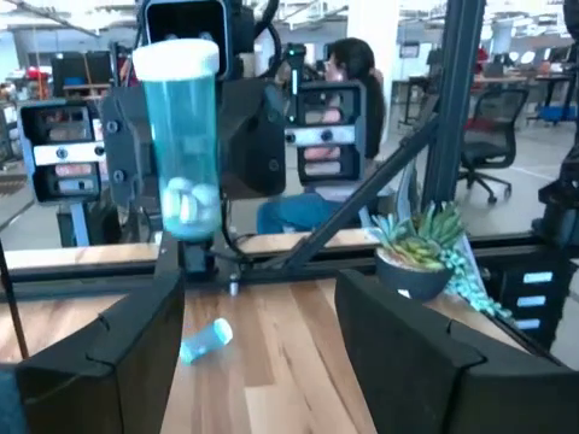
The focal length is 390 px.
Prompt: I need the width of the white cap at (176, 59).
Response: 12mm.

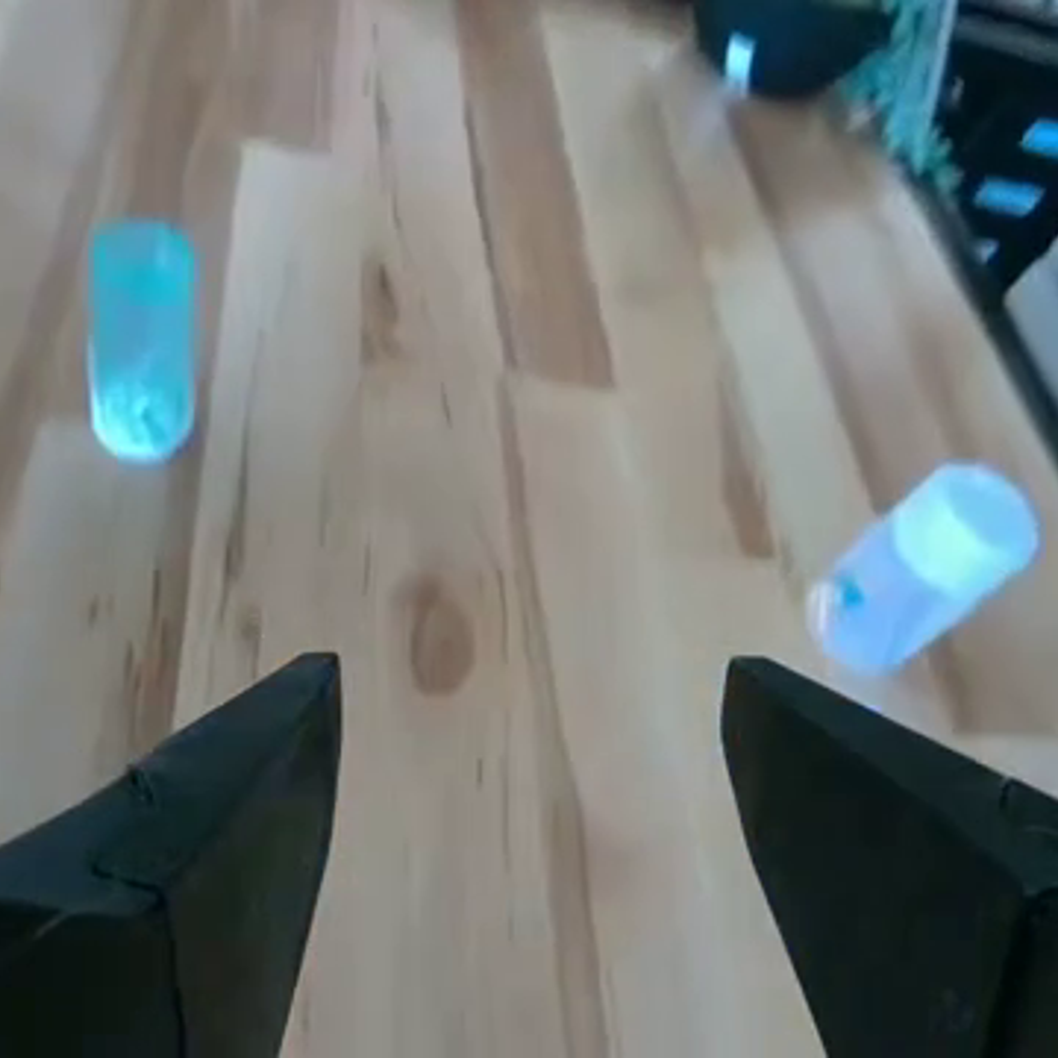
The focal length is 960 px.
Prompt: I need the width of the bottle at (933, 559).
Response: 32mm.

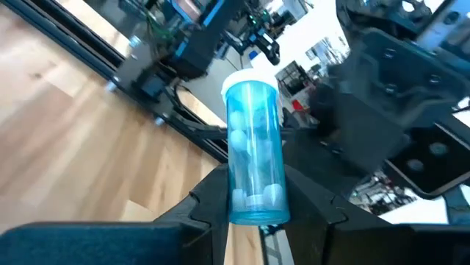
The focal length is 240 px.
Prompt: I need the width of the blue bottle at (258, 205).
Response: 22mm.

